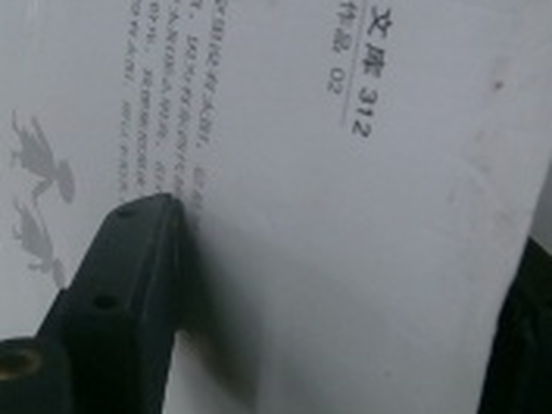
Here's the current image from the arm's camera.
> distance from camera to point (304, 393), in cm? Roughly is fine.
9 cm
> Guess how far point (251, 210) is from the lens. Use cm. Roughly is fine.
9 cm
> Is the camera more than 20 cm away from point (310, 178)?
no
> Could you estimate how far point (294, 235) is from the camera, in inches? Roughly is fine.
3 in
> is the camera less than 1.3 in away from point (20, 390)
no
